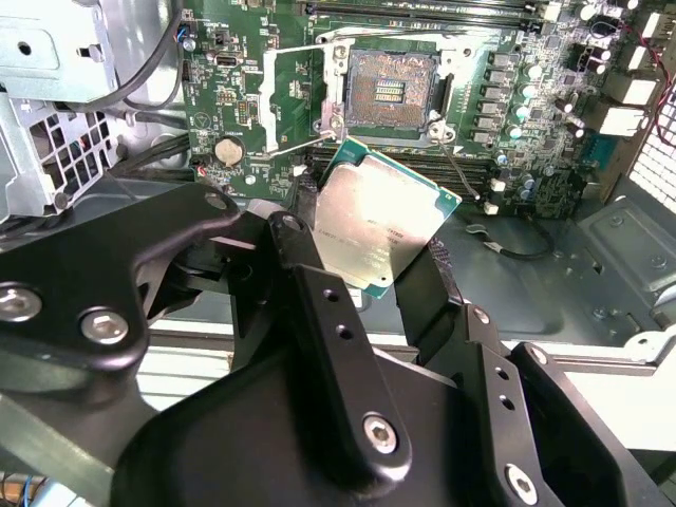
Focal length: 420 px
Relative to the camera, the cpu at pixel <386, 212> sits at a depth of 145 mm.
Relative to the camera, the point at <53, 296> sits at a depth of 63 mm.
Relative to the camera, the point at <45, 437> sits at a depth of 57 mm.
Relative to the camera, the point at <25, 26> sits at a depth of 194 mm.
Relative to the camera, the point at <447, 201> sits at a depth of 146 mm.
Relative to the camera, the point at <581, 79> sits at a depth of 278 mm.
